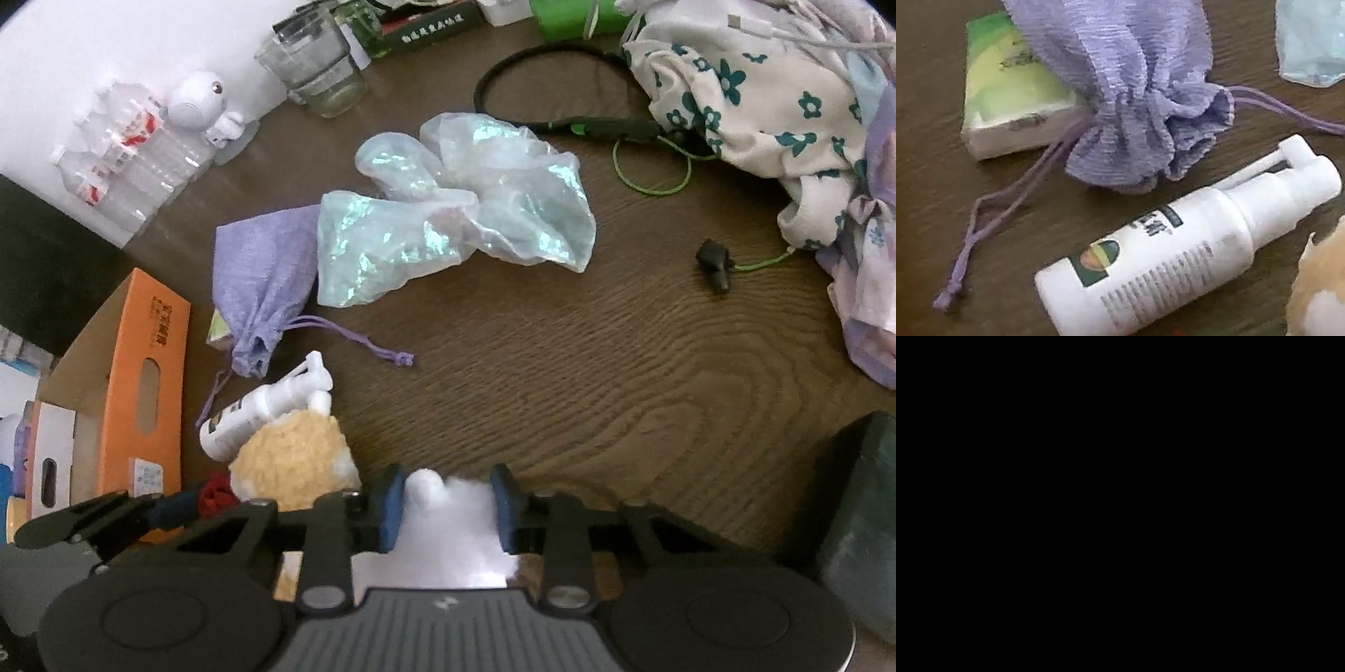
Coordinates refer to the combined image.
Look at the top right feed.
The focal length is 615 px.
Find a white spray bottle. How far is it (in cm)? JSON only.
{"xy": [1183, 245], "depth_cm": 17.0}
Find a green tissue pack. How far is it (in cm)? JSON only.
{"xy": [1008, 90], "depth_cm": 20.9}
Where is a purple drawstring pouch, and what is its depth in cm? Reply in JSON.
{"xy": [1119, 57], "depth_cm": 19.4}
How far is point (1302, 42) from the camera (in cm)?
20.4
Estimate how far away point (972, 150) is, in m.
0.211
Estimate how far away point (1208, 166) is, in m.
0.215
